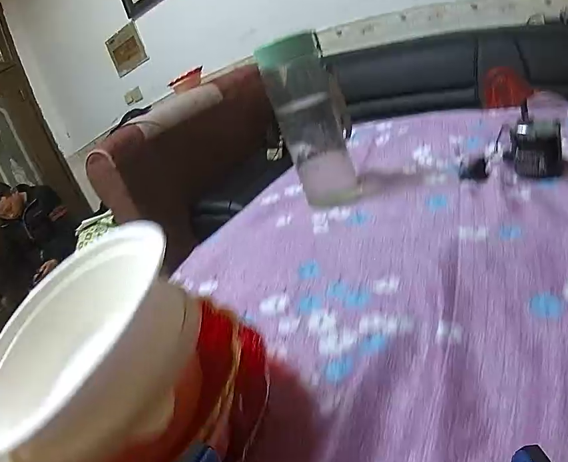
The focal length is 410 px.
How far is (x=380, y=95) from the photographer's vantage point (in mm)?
1500

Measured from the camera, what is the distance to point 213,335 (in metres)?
0.214

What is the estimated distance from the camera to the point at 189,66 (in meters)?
2.163

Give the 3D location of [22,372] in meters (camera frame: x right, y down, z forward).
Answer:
(-0.172, 0.074, 0.212)

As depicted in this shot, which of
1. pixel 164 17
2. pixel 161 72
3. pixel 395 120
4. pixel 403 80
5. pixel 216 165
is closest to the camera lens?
pixel 395 120

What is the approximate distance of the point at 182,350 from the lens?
170 millimetres

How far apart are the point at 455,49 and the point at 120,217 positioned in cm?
132.0

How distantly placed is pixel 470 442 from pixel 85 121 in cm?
324.7

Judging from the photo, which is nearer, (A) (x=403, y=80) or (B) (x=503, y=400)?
(B) (x=503, y=400)

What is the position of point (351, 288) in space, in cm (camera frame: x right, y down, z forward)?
(5.5, 4.6, 32.7)

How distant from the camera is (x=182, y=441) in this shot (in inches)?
6.17

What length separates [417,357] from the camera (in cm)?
23.3

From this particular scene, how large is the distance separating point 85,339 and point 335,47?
1787mm

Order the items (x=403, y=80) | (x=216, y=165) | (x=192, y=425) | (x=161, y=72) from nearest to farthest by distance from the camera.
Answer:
(x=192, y=425), (x=403, y=80), (x=216, y=165), (x=161, y=72)

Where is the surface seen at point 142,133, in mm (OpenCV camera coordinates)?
(-491, -353, 1338)

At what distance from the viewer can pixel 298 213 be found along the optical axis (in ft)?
1.619

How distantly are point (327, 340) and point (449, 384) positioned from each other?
0.329 feet

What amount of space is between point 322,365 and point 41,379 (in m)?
0.190

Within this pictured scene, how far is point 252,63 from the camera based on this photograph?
6.283 ft

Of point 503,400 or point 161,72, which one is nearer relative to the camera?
point 503,400

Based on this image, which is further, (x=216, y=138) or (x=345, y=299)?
(x=216, y=138)

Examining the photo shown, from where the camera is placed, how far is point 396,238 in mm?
368

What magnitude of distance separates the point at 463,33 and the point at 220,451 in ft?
5.300
